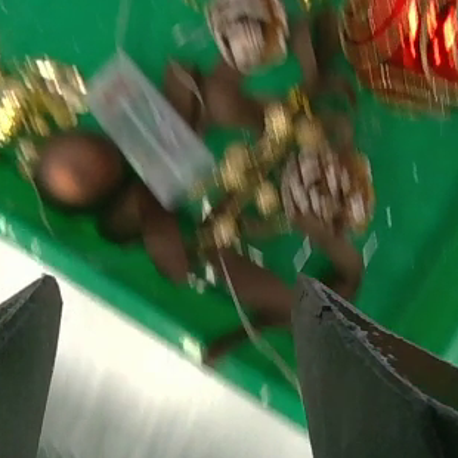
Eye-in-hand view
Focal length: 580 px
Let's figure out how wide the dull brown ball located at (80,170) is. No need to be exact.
4 cm.

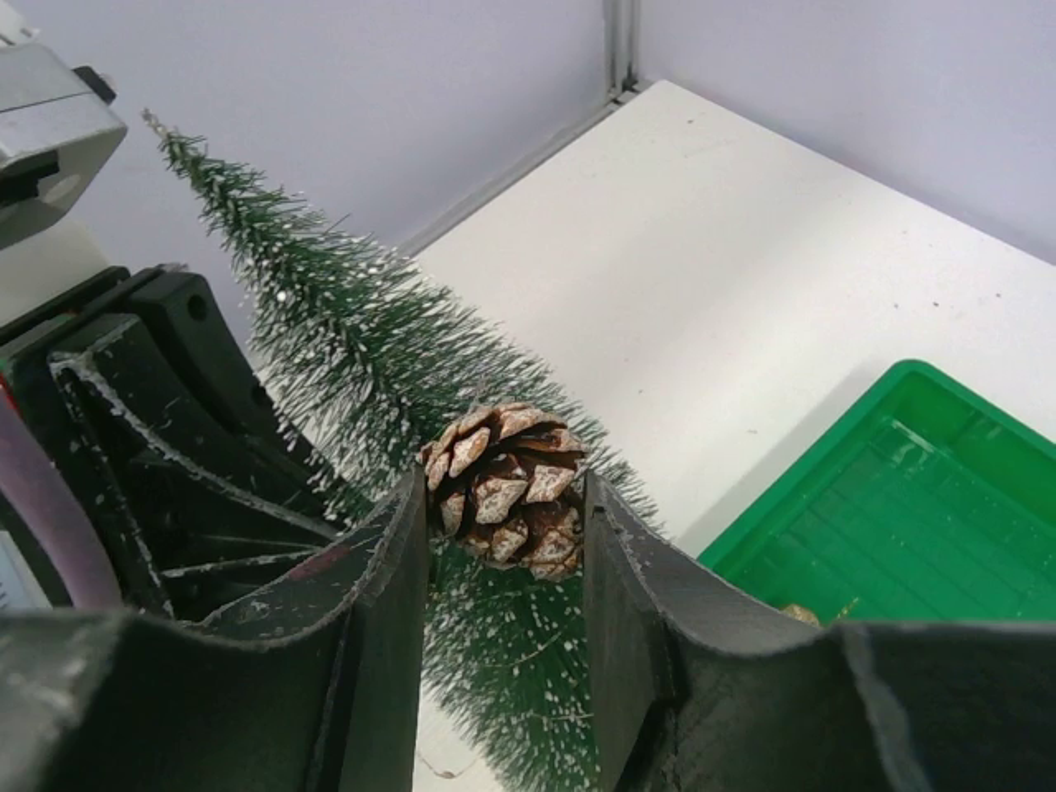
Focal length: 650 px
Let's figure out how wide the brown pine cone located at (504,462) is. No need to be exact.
3 cm.

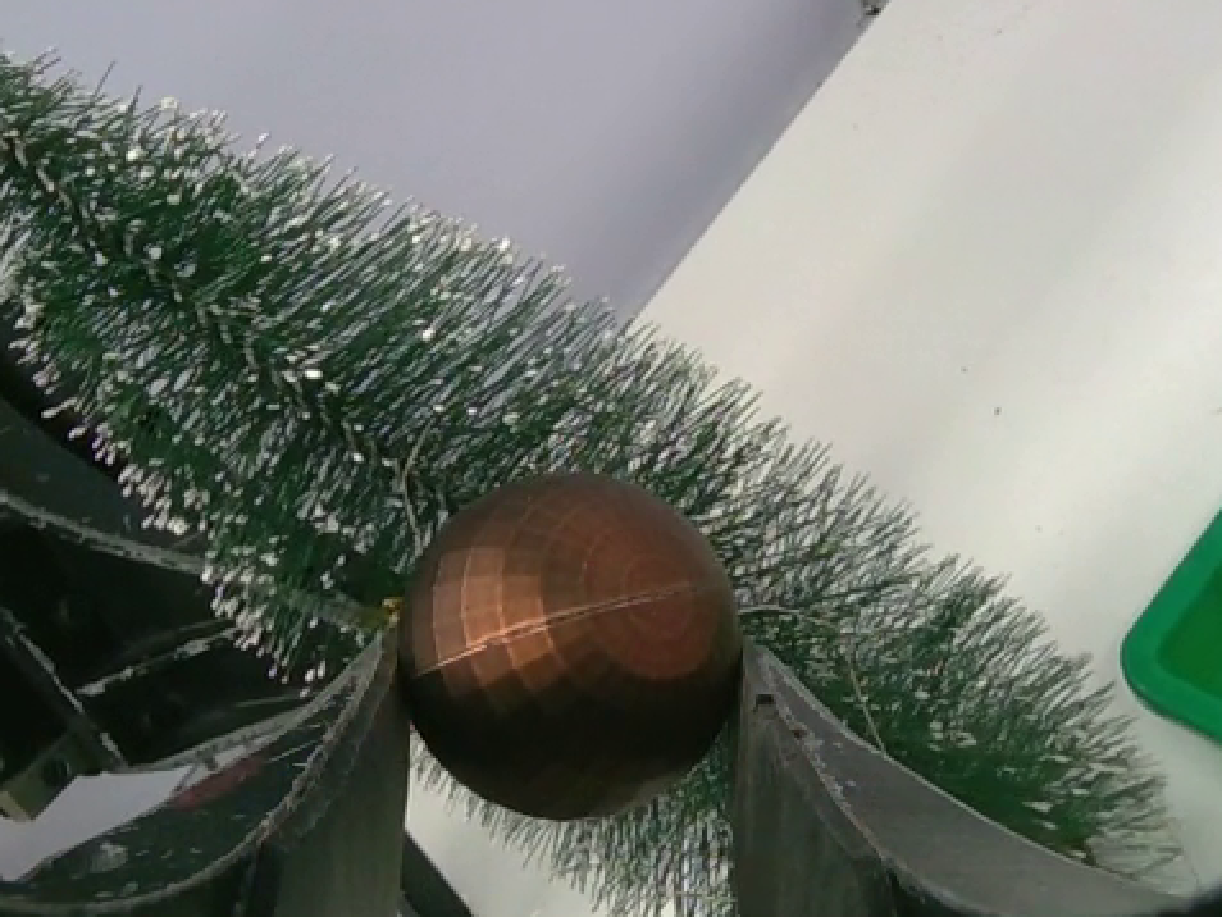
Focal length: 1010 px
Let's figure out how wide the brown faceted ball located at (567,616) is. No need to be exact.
5 cm.

